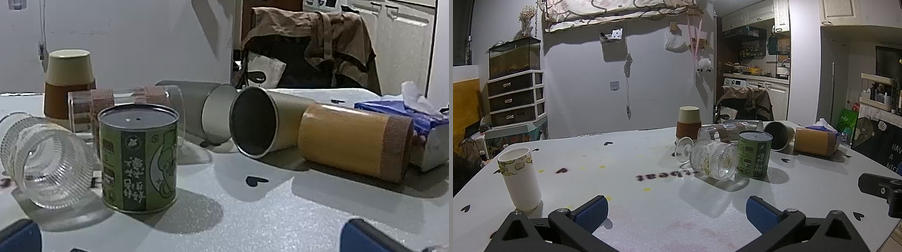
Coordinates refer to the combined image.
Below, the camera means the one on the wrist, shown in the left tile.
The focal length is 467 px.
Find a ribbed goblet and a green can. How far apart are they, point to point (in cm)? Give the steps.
Ribbed goblet: at (47, 165), depth ≈ 39.8 cm
Green can: at (138, 157), depth ≈ 39.9 cm
Difference across the image ≈ 8.2 cm
Depth difference = 39.9 − 39.8 = 0.1 cm
Distance = √(difference across the image² + depth difference²) = √(8.2² + 0.1²) = 8.2 cm
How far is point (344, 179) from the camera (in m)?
0.490
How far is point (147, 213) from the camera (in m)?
0.416
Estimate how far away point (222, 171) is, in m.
0.505
